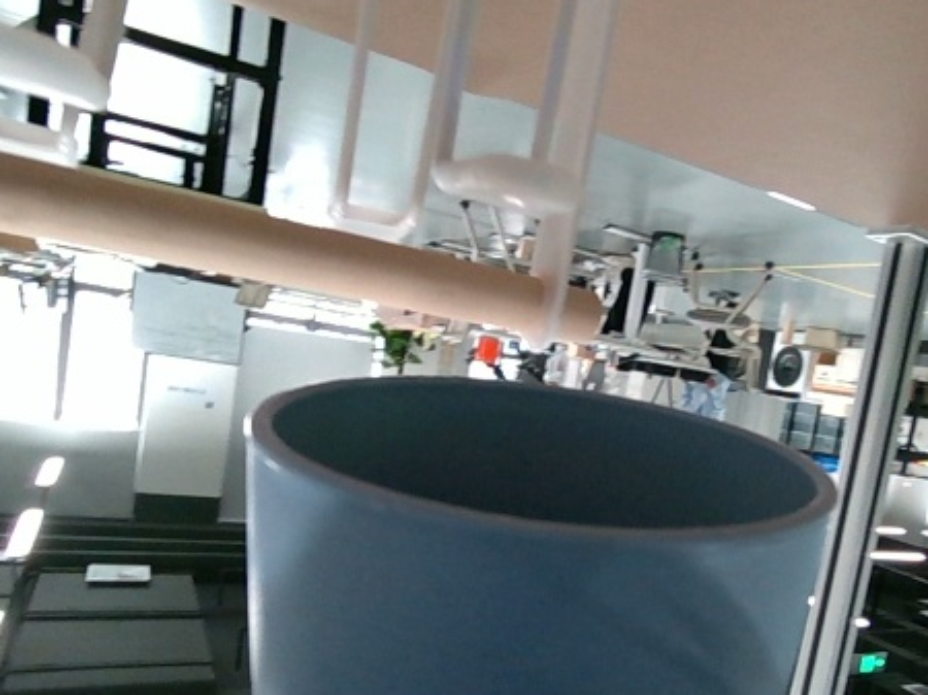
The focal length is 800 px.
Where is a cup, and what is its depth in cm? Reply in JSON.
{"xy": [518, 669], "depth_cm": 7.9}
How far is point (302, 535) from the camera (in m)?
0.082
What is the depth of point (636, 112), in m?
0.546
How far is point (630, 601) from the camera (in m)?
0.078
